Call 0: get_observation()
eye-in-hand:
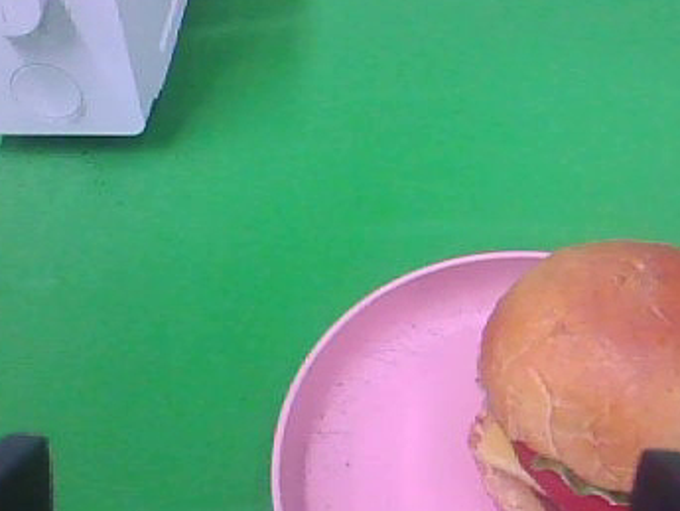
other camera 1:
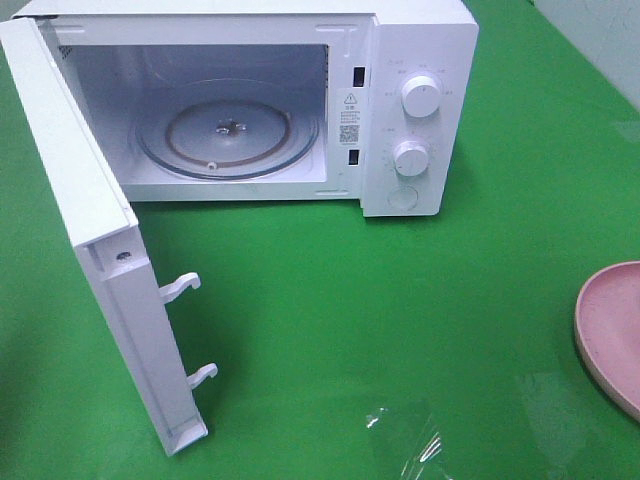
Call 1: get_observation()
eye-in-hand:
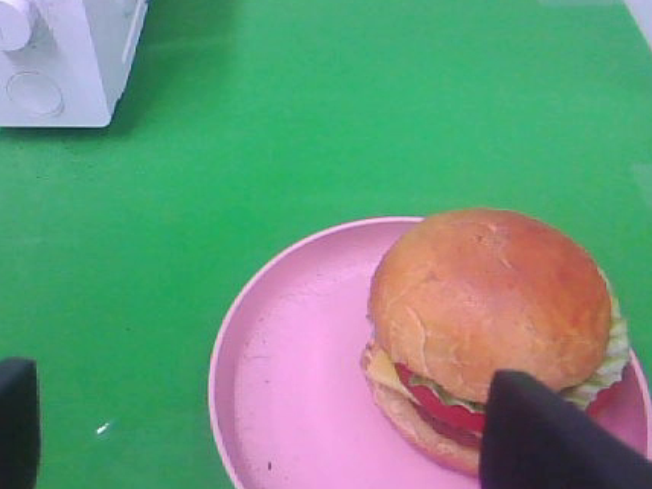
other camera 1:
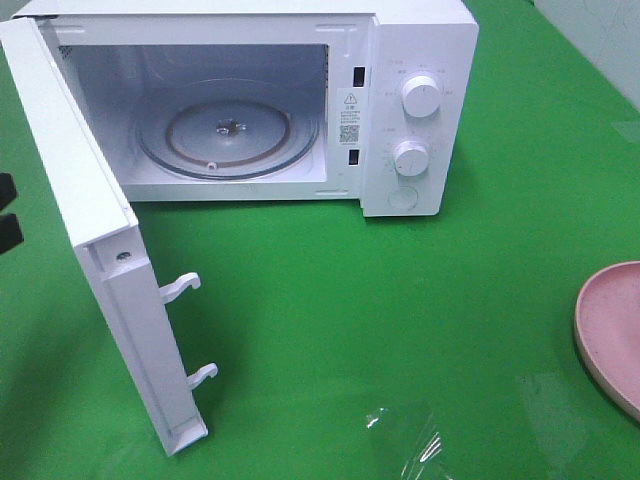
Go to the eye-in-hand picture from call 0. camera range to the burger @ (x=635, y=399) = 12.2 inches
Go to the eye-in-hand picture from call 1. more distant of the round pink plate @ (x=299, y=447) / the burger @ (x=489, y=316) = the round pink plate
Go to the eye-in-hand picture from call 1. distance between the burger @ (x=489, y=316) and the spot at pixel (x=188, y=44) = 14.8 inches
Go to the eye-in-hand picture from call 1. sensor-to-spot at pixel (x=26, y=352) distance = 16.0 inches
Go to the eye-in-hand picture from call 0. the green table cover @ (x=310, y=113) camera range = 21.5 inches
